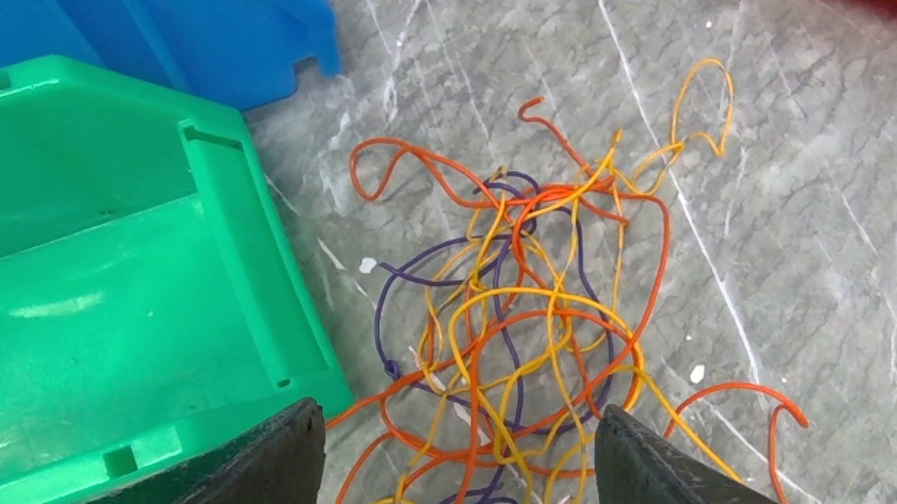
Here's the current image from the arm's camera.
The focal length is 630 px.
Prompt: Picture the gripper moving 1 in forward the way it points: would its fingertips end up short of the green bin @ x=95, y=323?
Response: yes

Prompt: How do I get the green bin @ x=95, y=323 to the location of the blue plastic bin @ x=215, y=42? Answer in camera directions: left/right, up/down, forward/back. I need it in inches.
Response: 2.2 in to the right, then 3.7 in up, then 0.9 in back

